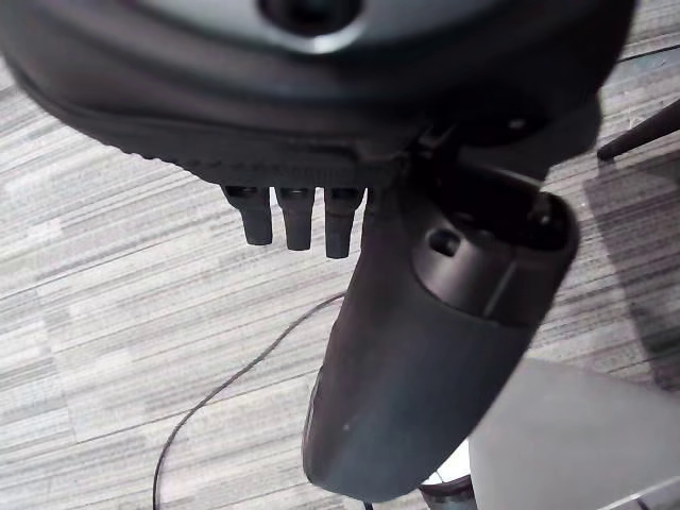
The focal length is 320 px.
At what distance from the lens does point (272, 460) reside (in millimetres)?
573

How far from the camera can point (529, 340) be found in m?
0.06

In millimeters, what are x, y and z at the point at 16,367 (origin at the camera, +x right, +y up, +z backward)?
(-649, -204, -627)

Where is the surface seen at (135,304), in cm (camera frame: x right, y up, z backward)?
(-39.4, -7.5, -61.1)

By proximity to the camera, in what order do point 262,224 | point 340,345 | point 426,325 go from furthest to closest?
point 262,224 > point 340,345 > point 426,325

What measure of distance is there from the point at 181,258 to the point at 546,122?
64.9 centimetres

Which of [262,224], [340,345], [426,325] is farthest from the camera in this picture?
[262,224]

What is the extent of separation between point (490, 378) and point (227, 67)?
0.231 ft

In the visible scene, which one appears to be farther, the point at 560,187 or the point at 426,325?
the point at 560,187

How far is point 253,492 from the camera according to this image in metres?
0.57

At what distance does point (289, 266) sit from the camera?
586 millimetres

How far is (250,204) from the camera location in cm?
12.1

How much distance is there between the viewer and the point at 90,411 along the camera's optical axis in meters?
0.61

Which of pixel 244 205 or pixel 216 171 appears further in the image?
pixel 244 205

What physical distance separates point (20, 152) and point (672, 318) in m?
1.27

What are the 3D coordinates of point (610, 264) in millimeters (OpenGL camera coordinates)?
(456, 2, -537)

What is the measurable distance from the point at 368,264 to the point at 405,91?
4.0cm

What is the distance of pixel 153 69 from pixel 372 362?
6.9 cm

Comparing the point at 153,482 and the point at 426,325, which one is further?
the point at 153,482

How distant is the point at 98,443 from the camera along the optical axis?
1.980 feet

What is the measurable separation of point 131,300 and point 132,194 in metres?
0.20

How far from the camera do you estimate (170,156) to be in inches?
2.47

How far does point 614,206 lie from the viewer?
54.0 centimetres
